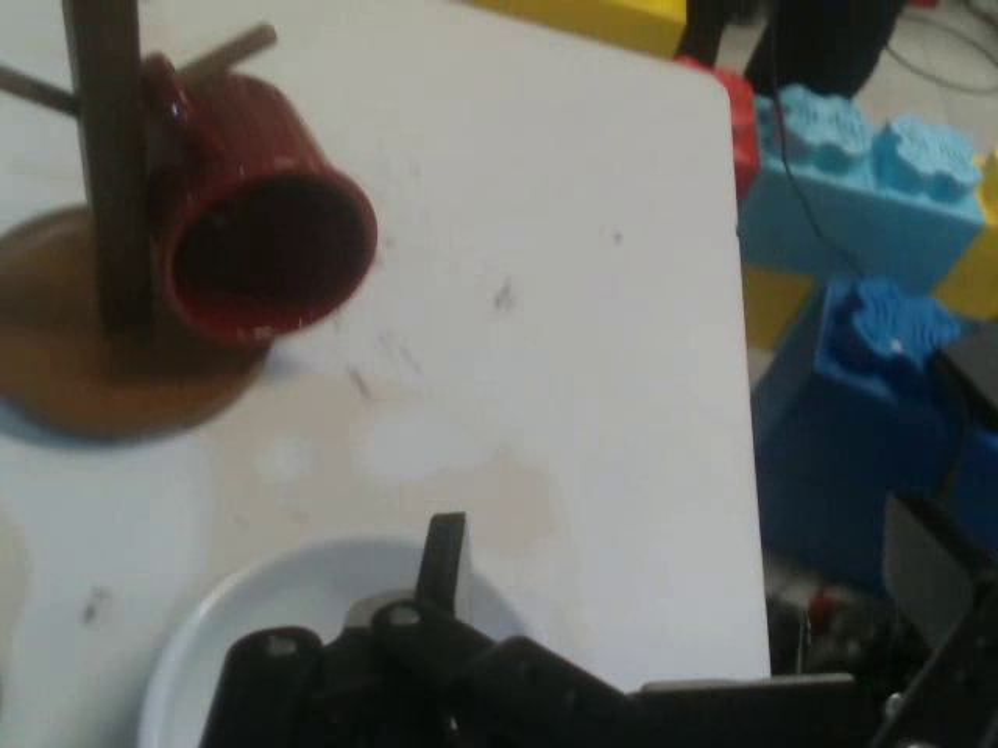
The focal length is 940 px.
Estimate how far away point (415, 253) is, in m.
0.576
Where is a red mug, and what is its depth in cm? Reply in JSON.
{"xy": [265, 234], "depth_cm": 49.5}
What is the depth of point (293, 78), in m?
0.656
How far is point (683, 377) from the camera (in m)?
0.562
